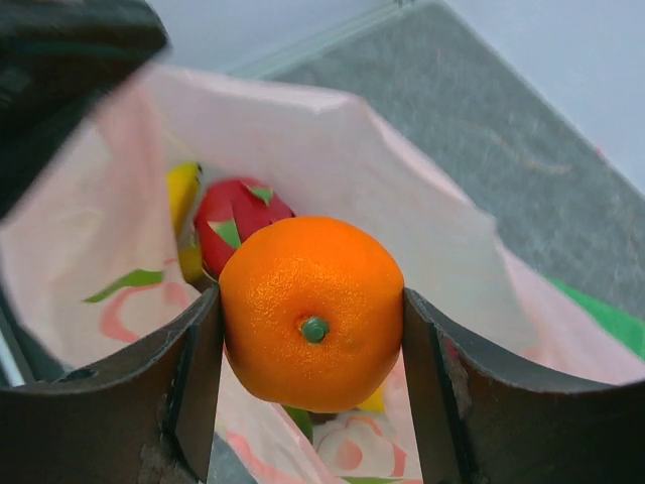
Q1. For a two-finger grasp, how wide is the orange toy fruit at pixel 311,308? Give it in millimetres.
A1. approximately 56 millimetres

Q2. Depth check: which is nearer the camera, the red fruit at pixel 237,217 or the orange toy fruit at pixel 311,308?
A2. the orange toy fruit

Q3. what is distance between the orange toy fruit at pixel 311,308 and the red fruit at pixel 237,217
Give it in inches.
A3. approximately 9.1 inches

